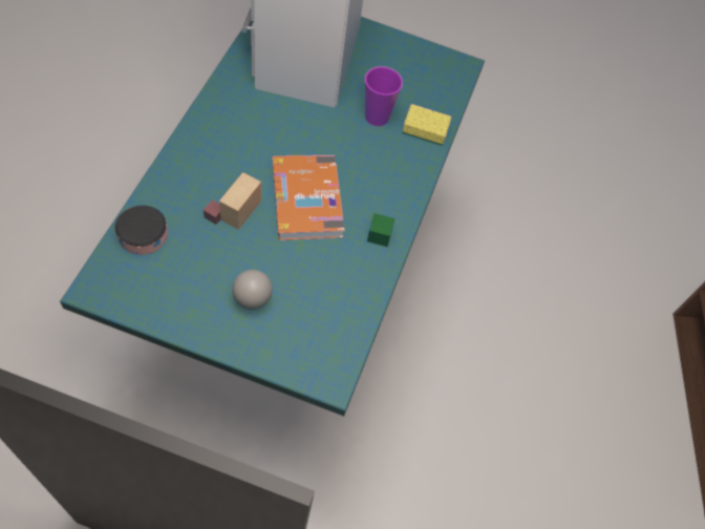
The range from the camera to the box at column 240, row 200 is 1.4 m.
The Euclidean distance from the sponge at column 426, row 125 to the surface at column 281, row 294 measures 0.5 m.
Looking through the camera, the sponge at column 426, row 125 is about 1.5 m away.
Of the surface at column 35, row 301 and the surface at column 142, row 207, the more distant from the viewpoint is the surface at column 35, row 301.
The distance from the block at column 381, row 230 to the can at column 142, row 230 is 0.4 m.
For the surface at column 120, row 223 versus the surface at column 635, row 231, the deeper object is the surface at column 635, row 231.
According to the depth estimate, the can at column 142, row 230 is 1.3 m from the camera.
